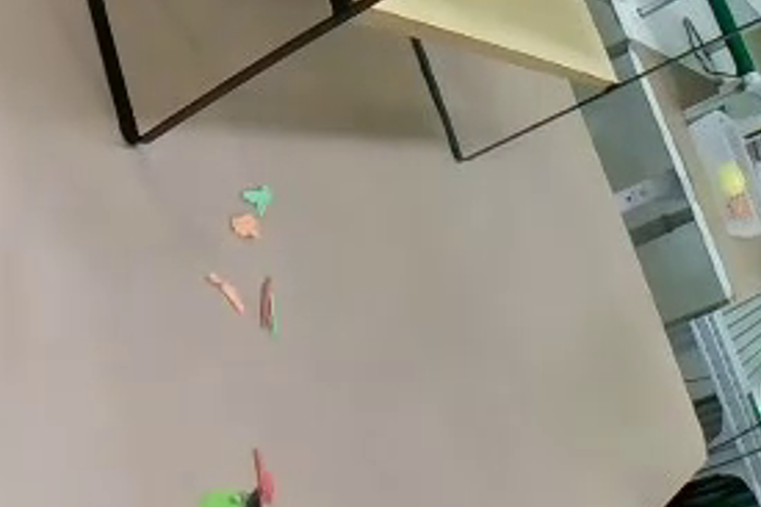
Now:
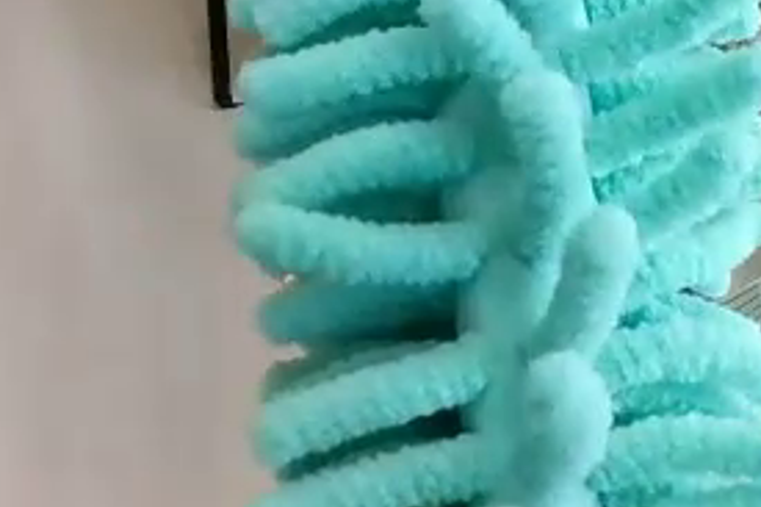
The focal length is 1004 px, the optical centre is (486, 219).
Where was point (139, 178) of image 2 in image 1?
[62, 207]
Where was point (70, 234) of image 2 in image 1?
[5, 255]
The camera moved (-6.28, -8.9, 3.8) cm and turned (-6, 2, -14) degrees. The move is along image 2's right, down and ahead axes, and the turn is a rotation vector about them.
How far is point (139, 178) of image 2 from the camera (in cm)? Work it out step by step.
Same point in image 1: (62, 207)
Lens distortion: too large to triangulate
Estimated depth ~ 41.9 cm
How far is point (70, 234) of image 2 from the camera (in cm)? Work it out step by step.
Same point in image 1: (5, 255)
Lens distortion: too large to triangulate
Estimated depth ~ 37.7 cm
